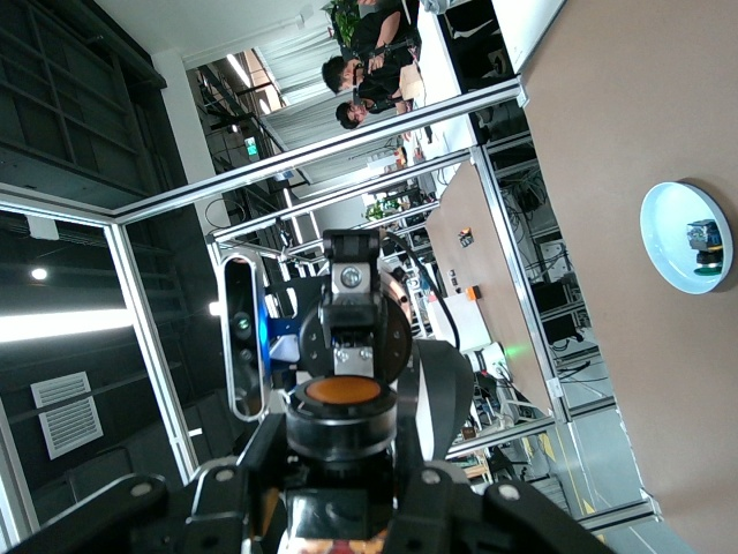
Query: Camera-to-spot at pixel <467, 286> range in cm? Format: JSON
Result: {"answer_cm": 293.9}
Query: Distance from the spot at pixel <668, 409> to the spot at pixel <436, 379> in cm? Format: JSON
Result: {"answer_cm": 80.7}
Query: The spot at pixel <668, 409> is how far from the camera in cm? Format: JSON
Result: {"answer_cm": 92.1}
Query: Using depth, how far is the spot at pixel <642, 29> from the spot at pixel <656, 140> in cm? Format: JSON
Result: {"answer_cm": 16.8}
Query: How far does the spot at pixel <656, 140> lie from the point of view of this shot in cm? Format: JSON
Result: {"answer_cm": 71.3}
